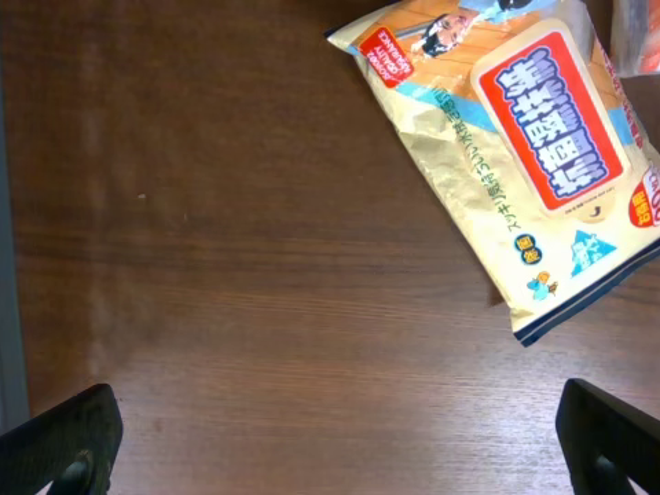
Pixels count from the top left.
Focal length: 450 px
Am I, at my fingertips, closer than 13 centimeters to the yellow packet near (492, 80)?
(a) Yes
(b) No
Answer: b
